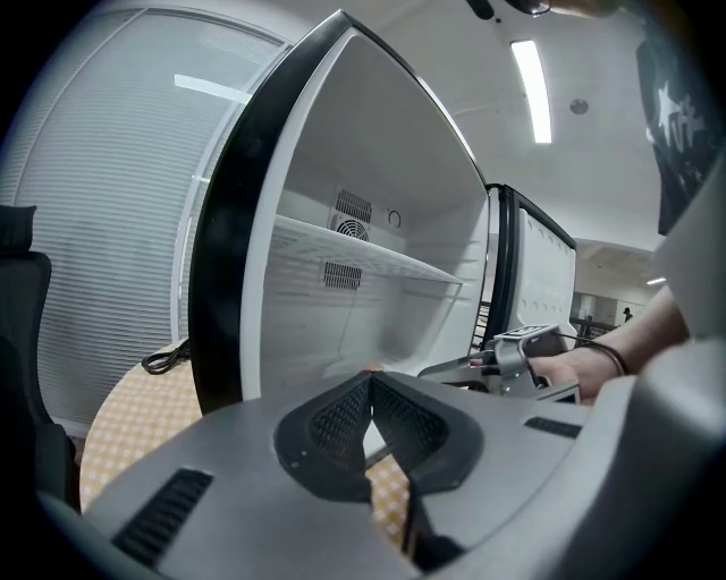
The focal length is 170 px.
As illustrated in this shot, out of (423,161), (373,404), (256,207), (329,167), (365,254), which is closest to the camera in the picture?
(256,207)

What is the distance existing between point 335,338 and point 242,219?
1.042 feet

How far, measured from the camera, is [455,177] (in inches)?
10.29

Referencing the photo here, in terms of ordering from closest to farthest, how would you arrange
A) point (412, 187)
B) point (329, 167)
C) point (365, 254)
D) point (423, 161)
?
point (365, 254) → point (423, 161) → point (329, 167) → point (412, 187)

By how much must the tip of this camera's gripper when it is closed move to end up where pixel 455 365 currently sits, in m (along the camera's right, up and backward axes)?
(0.106, -0.042, -0.080)

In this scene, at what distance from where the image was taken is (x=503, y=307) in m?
0.277

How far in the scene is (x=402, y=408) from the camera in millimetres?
77

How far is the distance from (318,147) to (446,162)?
0.690 feet

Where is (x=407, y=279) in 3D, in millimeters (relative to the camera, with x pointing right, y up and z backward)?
(110, 27, -429)

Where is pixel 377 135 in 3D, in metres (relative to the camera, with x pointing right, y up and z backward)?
(0.018, 0.222, -0.196)

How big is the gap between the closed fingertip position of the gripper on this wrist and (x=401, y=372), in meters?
0.262

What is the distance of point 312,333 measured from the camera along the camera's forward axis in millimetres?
312

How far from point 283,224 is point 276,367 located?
0.860 ft

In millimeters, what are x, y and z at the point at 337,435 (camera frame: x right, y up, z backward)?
(-14, -73, -70)

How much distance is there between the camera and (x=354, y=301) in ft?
1.211

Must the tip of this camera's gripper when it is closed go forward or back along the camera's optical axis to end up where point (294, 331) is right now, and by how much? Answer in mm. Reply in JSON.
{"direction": "forward", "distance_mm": 177}

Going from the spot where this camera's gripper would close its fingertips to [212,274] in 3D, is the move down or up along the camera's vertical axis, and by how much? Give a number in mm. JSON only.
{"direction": "up", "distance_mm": 59}

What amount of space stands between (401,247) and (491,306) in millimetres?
258

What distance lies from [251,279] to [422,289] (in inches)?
14.96

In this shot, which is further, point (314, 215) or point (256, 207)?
point (314, 215)

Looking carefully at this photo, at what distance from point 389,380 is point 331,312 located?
0.255 m

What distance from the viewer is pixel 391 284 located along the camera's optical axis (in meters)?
0.439

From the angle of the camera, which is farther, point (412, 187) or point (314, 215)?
point (412, 187)

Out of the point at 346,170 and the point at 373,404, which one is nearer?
the point at 373,404

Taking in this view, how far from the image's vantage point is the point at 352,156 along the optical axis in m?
0.245

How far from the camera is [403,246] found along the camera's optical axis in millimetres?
442

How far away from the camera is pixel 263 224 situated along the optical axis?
66 millimetres
